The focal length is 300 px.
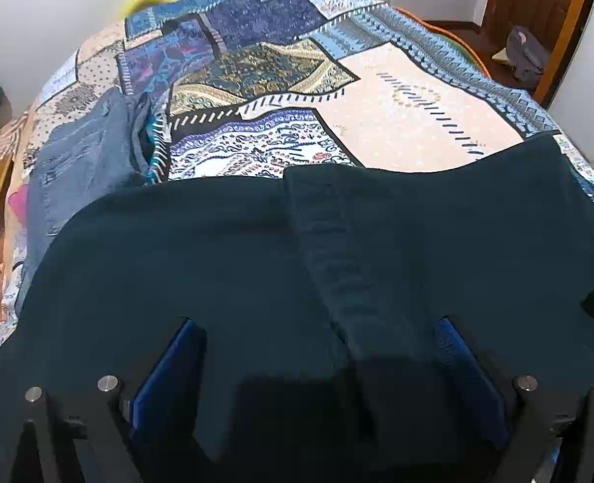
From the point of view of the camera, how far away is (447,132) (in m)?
0.247

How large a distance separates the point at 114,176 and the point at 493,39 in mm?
2376

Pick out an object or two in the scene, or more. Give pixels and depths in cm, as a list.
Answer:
- patterned bedspread [414,112]: 27.2 cm

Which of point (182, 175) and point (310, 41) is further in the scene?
point (310, 41)

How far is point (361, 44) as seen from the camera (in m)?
0.385

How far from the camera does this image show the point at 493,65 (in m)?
1.293

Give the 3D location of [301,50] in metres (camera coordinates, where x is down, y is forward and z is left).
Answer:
(-0.298, 0.407, -0.003)

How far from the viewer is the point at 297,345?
11.5 cm

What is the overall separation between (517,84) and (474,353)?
6.141 ft

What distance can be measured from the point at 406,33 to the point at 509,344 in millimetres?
471

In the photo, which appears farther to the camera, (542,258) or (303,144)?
(303,144)

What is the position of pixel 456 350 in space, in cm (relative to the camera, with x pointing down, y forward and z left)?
(3.6, 8.4, -5.1)

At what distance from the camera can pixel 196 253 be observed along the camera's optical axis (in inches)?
5.74

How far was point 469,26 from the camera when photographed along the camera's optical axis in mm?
1537

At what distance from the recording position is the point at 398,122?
272mm

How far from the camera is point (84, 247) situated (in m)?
0.163

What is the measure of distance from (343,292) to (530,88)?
185.6cm

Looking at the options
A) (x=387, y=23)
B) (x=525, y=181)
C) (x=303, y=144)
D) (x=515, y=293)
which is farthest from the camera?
(x=387, y=23)
